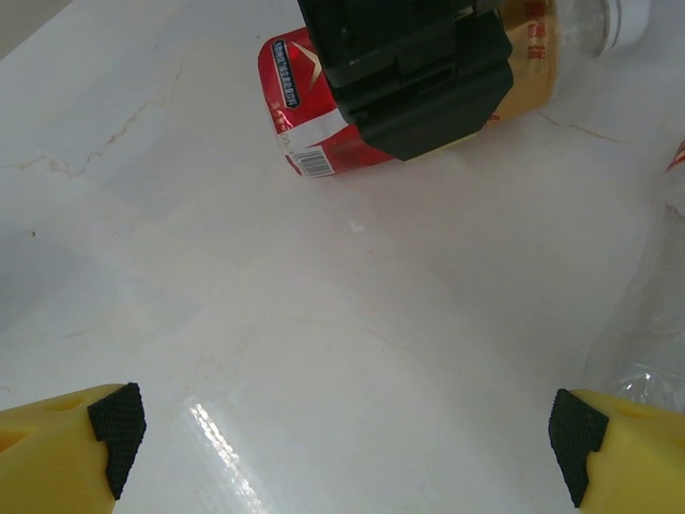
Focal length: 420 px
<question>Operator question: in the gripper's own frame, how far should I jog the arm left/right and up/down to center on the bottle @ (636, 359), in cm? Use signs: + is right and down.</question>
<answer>+13.5, +5.7</answer>
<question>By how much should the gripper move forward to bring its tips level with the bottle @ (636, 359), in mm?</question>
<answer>84</answer>
